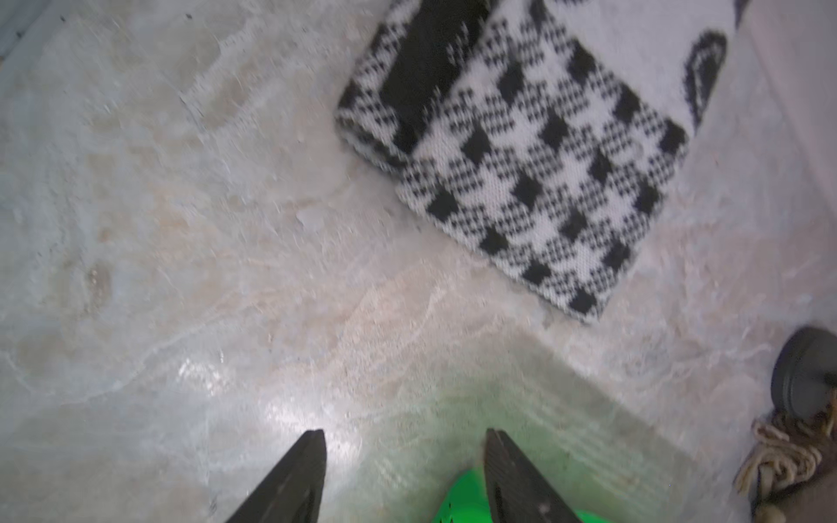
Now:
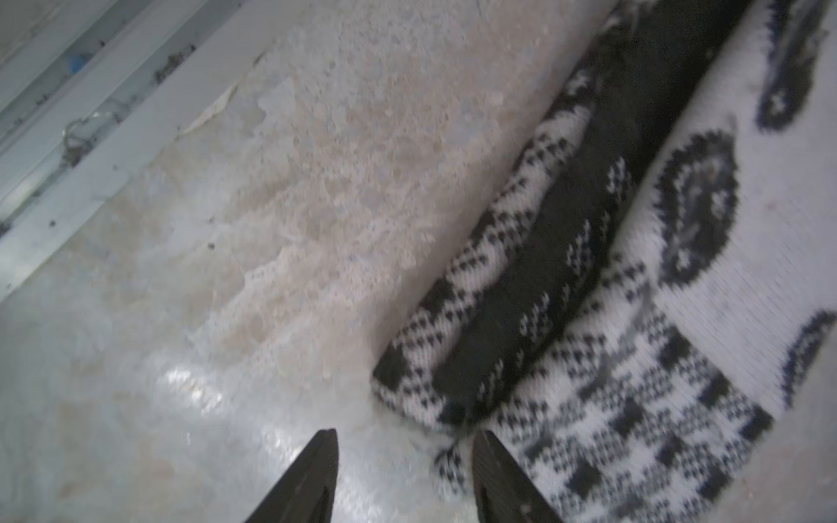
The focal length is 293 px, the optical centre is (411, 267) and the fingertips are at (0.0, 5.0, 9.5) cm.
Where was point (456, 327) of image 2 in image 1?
[393, 52]
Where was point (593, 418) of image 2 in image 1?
[523, 129]
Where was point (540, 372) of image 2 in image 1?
[463, 68]
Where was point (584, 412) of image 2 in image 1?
[512, 119]
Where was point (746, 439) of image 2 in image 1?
[666, 153]
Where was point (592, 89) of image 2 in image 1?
out of view
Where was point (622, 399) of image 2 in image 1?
[544, 109]
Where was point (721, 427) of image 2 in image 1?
[641, 143]
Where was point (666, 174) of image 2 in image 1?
out of view
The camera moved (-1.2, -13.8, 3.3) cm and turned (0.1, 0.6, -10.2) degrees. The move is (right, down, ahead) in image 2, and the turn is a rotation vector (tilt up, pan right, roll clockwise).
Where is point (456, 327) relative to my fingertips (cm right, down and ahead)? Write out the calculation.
In image 1: (393, 52)
Lens distortion: small
With the camera's turn undone = (393, 52) rotated by (-0.1, -0.6, 10.2) degrees = (428, 53)
Disparity in y = 53 - 327 = -274 px
Pixels from centre = 53 - 267 = -214 px
Depth = (focal length * move down - pixels from centre * move ahead) / disparity = (293 * (-13.8) - (-214) * 3.3) / (-274) = (-4043.4 - (-706.2)) / (-274) = -3337.2 / (-274) = 12.2 cm
Right of the camera ~ 1.9 cm
Down from the camera ~ 2.3 cm
Offset = (right, down, depth) - fingertips = (1.9, 2.3, 12.2) - (0.0, 5.0, 9.5) = (1.9, -2.7, 2.7) cm
Between the fingers? no
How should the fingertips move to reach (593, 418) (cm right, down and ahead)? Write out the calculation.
In image 1: (523, 129)
Lens distortion: small
With the camera's turn undone = (523, 129) rotated by (-0.1, -0.6, 10.2) degrees = (542, 152)
Disparity in y = 152 - 418 = -266 px
Pixels from centre = 152 - 267 = -115 px
Depth = (focal length * move down - pixels from centre * move ahead) / disparity = (293 * (-13.8) - (-115) * 3.3) / (-266) = (-4043.4 - (-379.5)) / (-266) = -3663.9 / (-266) = 13.8 cm
Right of the camera ~ 8.6 cm
Down from the camera ~ 6.7 cm
Offset = (right, down, depth) - fingertips = (8.6, 6.7, 13.8) - (0.0, 5.0, 9.5) = (8.6, 1.7, 4.3) cm
Between the fingers? no
